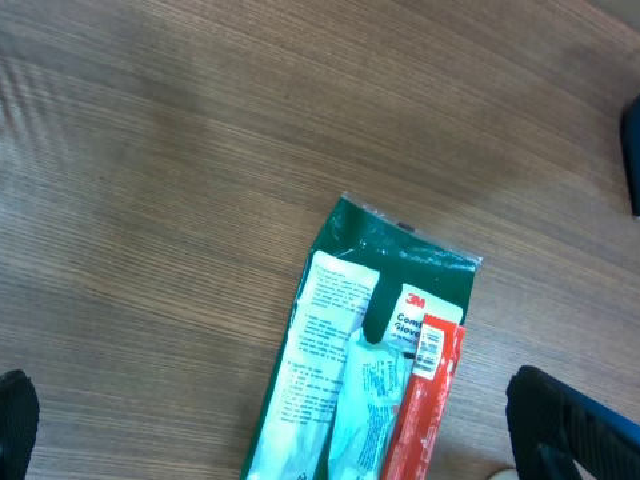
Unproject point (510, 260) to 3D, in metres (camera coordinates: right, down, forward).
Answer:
(0.158, 0.017, 0.376)

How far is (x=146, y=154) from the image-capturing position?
27.6cm

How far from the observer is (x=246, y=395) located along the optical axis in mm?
290

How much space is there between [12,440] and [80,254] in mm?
207

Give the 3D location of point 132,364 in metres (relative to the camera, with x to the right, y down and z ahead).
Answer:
(-0.120, 0.080, 0.266)

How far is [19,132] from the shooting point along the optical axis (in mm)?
250

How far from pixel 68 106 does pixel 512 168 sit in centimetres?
34.6

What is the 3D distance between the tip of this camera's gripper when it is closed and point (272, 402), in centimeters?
19.9

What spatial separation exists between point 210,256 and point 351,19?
0.696ft

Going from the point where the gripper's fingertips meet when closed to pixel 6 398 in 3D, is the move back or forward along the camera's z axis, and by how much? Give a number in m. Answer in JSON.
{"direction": "back", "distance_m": 0.021}

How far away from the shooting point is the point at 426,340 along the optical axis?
32.5cm

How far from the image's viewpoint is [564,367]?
39.0cm

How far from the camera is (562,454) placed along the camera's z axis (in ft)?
0.258

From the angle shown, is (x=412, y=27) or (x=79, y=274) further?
(x=412, y=27)

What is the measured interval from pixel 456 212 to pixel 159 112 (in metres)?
0.239

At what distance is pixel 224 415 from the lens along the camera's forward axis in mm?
284

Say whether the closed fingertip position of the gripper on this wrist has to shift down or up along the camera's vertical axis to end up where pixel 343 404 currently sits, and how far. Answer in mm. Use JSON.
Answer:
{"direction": "down", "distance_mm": 76}

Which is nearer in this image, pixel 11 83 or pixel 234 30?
pixel 11 83

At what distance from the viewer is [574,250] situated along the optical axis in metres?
0.402

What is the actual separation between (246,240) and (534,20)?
1.079 ft

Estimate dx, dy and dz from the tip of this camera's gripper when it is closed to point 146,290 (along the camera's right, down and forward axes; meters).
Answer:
(-0.104, -0.002, 0.176)

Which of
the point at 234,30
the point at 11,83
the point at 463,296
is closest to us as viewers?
the point at 11,83

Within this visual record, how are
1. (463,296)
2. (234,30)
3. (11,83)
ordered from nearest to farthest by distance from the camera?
(11,83)
(234,30)
(463,296)

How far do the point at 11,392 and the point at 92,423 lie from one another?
8.48 inches

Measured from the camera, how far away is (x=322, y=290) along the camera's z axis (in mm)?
302

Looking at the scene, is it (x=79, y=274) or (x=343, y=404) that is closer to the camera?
(x=79, y=274)

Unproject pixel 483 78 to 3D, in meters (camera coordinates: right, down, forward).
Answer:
(0.137, -0.137, 0.378)
